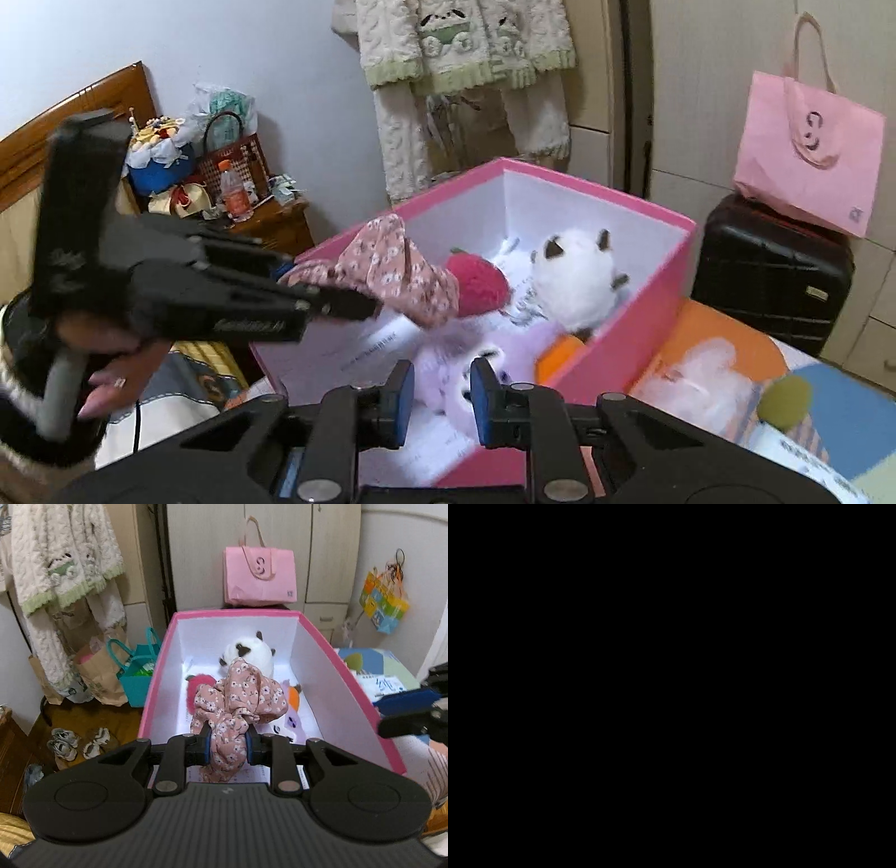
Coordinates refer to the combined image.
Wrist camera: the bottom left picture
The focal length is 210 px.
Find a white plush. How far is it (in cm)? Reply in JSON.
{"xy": [252, 655], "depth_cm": 29.6}
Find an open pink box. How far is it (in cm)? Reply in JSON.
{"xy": [238, 613], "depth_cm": 31.0}
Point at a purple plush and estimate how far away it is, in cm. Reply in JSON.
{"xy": [291, 720], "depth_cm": 23.2}
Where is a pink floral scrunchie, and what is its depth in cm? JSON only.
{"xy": [241, 697], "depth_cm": 13.8}
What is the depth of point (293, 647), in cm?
34.8
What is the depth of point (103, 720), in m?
1.060
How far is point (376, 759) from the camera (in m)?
0.144
